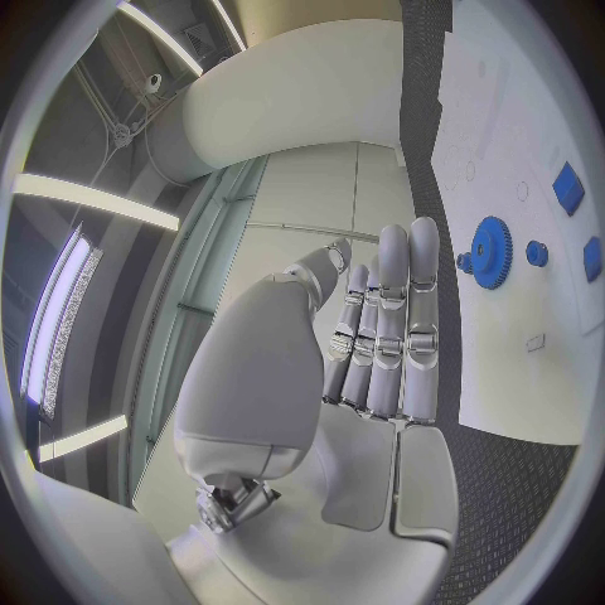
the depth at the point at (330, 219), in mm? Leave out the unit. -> 1244
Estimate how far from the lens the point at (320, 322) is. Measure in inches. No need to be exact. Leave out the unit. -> 41
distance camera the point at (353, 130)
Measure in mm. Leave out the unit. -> 1104
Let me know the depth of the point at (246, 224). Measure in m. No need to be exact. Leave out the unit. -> 1.42
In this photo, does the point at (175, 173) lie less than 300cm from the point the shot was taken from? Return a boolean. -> true
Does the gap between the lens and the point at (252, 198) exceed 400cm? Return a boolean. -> false
